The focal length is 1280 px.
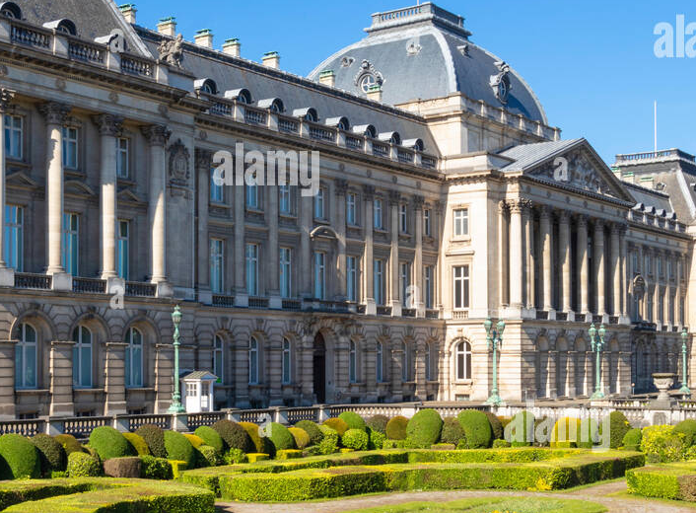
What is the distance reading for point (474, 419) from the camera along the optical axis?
181 ft

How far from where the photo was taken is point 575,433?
193 feet

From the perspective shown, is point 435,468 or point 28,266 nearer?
point 435,468

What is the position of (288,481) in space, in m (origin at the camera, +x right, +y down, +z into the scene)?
(-1.84, 6.91, 39.39)

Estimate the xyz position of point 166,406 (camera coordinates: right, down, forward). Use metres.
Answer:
(-8.54, 7.06, 59.77)

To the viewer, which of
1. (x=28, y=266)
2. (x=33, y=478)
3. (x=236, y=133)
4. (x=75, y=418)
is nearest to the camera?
(x=33, y=478)

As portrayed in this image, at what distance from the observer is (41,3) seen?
187 ft

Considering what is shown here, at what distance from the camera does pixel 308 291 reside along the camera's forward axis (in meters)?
75.8

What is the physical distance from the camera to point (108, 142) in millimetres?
57596

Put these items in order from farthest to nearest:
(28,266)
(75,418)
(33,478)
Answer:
(28,266), (75,418), (33,478)

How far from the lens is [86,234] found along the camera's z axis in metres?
57.5

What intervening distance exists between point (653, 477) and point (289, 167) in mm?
38126

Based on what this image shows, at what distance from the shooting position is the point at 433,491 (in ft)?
142

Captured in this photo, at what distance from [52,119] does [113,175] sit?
166 inches

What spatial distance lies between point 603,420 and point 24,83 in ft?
96.1

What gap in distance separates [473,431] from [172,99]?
21.4m

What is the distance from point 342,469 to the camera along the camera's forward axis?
43010 mm

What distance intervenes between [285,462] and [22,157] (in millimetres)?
19207

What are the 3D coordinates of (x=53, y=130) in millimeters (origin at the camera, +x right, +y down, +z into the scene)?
(-12827, -5475, 54863)

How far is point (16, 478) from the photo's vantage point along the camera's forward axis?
3851 centimetres

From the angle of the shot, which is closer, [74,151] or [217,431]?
[217,431]

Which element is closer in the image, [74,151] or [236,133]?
[74,151]

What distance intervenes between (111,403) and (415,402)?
1098 inches
